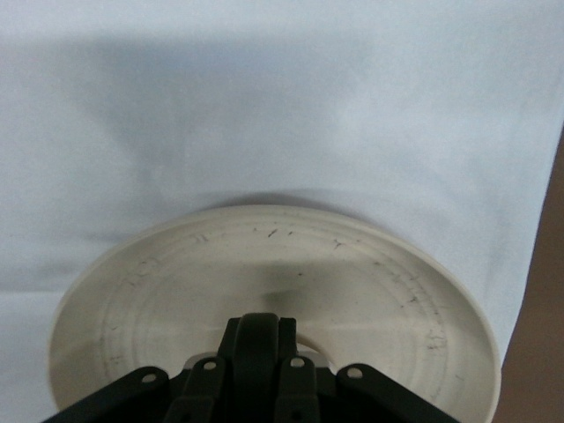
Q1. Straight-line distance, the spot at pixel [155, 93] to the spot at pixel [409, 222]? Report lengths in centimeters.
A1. 13.3cm

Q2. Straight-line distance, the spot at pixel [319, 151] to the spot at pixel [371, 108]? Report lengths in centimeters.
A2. 2.9cm

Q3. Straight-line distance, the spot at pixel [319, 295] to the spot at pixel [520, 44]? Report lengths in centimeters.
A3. 13.9cm

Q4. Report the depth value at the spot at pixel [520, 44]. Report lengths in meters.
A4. 0.135m

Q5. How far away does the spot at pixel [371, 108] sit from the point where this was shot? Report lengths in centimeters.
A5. 14.8cm

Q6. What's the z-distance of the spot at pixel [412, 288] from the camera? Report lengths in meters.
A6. 0.168m

